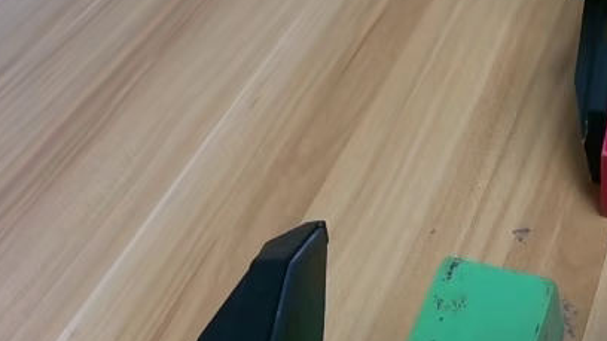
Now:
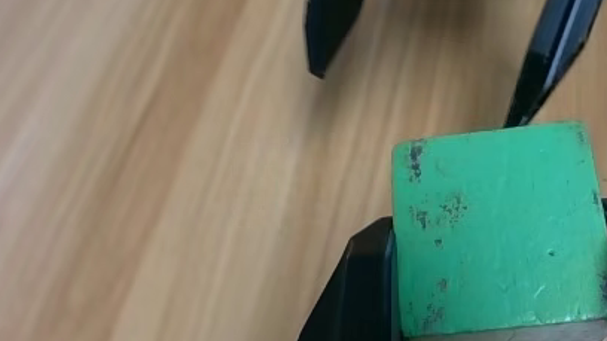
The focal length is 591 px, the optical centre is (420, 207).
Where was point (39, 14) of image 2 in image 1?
out of view
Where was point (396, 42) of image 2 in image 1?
out of view
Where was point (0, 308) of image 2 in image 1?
[247, 156]
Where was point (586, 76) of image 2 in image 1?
out of view
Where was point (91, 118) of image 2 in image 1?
[330, 32]
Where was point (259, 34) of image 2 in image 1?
out of view
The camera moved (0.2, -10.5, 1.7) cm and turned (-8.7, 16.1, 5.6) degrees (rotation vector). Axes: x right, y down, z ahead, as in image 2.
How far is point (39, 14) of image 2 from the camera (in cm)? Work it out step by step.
Match in image 1: out of view, so can't triangulate
Depth by eye ≈ 32.1 cm
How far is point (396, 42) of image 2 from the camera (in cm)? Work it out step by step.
Match in image 1: out of view, so can't triangulate
Depth by eye ≈ 30.8 cm
